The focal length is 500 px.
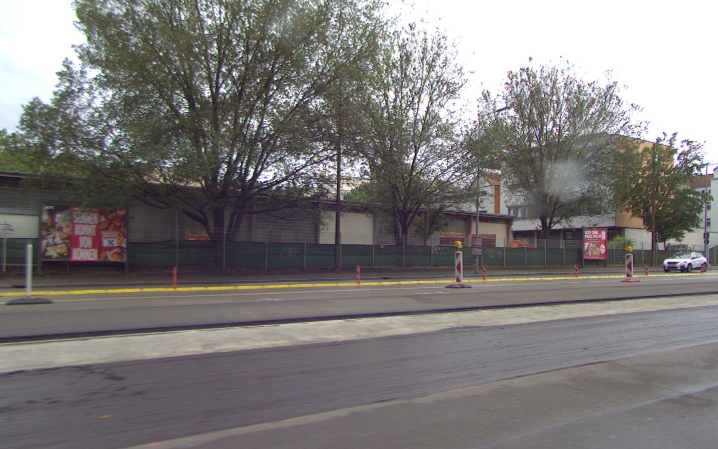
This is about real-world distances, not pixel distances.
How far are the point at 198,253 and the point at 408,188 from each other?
1619cm

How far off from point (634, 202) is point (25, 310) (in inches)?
2406

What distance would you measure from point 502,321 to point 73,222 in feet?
67.7

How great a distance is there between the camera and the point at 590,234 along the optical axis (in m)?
45.7

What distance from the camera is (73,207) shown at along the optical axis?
74.1 ft

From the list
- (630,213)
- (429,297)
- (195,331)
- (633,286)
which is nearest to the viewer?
(195,331)

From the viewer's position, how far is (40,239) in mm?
21764

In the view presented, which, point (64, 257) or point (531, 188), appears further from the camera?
point (531, 188)

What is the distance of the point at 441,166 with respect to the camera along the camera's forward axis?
33763 mm

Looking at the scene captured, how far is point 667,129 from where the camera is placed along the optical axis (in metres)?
52.3

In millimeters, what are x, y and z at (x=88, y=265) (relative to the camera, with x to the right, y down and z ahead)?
(-12972, 1870, 23027)

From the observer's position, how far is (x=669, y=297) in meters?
15.4

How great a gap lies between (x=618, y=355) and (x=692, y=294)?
465 inches

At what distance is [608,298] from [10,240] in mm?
23768

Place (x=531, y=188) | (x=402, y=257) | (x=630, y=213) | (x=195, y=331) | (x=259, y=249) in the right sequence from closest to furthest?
(x=195, y=331) → (x=259, y=249) → (x=402, y=257) → (x=531, y=188) → (x=630, y=213)

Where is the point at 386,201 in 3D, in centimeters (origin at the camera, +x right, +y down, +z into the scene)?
(190, -158, 3590)

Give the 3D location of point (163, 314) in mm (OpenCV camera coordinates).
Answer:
(-3592, 1594, 8870)

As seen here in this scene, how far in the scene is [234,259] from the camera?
2702cm

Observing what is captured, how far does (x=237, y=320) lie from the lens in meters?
8.95

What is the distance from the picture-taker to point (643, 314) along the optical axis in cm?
1164

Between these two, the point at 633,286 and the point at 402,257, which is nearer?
the point at 633,286

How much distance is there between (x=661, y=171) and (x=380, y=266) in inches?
1601
